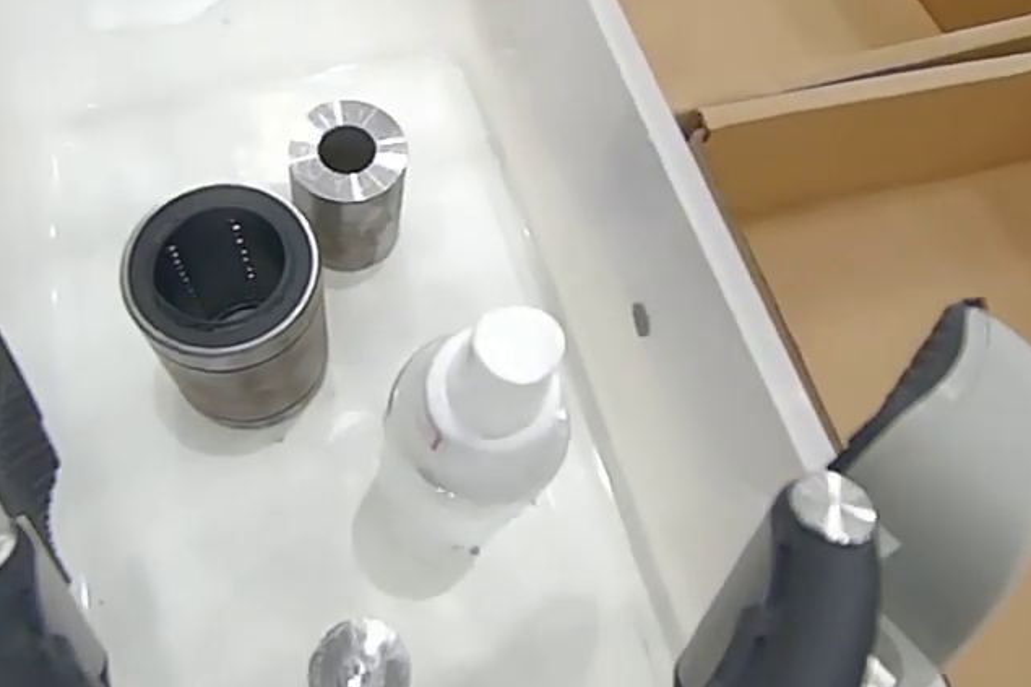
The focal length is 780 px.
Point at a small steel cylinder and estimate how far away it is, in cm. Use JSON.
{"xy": [351, 184], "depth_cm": 23.9}
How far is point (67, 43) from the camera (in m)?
0.273
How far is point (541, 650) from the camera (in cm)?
23.4
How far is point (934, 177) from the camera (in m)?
0.311
